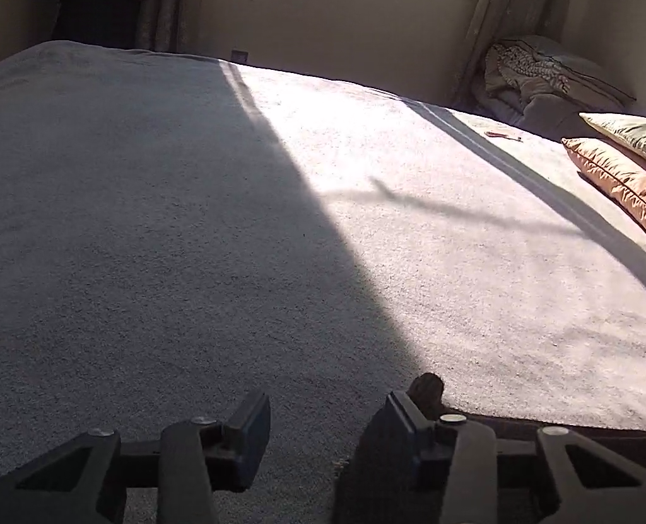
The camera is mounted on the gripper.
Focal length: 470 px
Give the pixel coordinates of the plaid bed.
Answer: I can't find the plaid bed in this picture.
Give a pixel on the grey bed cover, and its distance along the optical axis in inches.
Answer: <221, 238>, 17.8 inches
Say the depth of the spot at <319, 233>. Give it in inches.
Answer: 19.6 inches
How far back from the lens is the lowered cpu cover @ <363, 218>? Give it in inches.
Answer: I don't see the lowered cpu cover anywhere in the frame.
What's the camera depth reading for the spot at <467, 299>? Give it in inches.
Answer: 17.6 inches
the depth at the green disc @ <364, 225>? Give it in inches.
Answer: This photo doesn't show any green disc.
